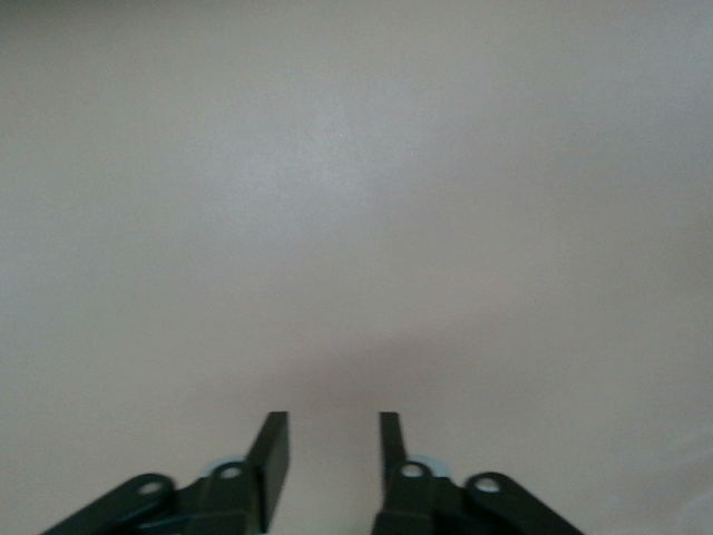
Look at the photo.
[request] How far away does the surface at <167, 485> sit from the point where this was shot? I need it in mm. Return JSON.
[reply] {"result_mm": 110}
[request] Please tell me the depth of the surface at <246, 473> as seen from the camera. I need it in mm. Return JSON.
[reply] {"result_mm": 115}
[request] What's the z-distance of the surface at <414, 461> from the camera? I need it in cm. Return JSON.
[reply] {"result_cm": 12.6}
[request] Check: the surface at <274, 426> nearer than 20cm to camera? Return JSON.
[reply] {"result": true}
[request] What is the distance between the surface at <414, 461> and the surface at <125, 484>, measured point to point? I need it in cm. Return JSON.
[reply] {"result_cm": 7.8}
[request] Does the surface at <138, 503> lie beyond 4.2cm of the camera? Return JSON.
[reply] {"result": true}
